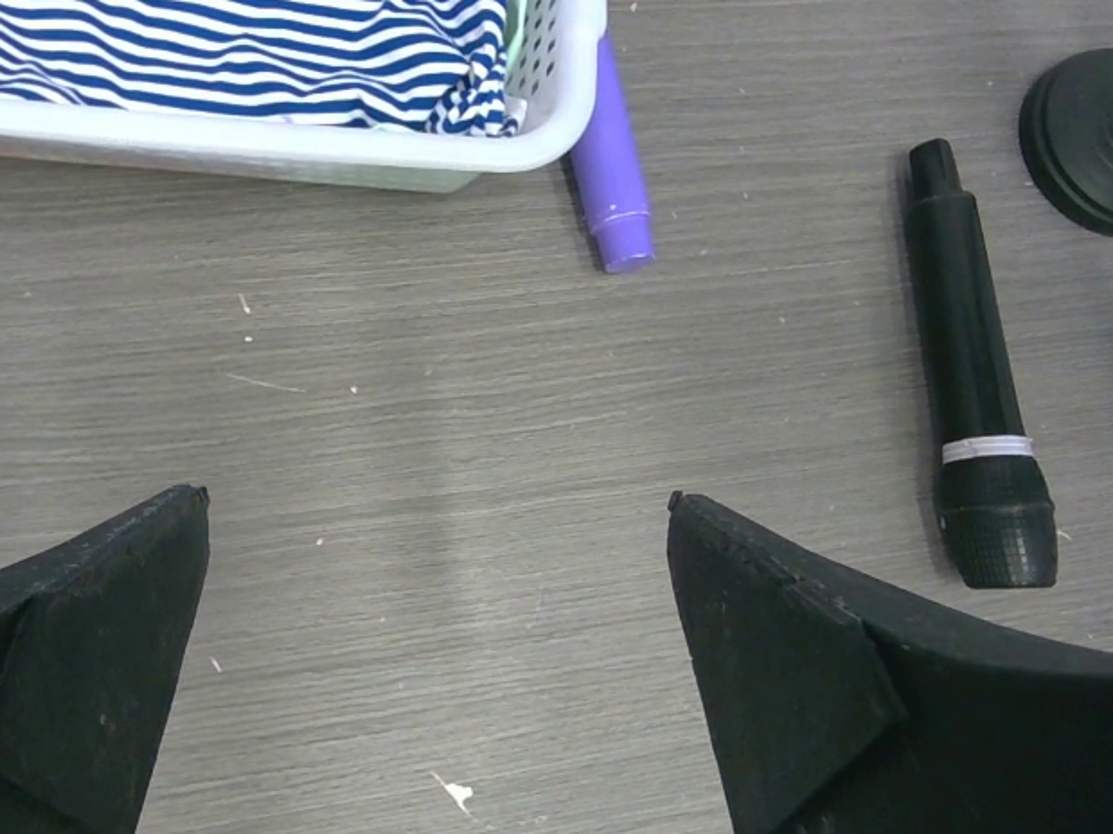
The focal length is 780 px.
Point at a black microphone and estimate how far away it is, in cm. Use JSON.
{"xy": [991, 487], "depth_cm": 36.0}
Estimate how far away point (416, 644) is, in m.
0.354
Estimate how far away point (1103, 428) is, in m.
0.414
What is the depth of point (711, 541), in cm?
12.3
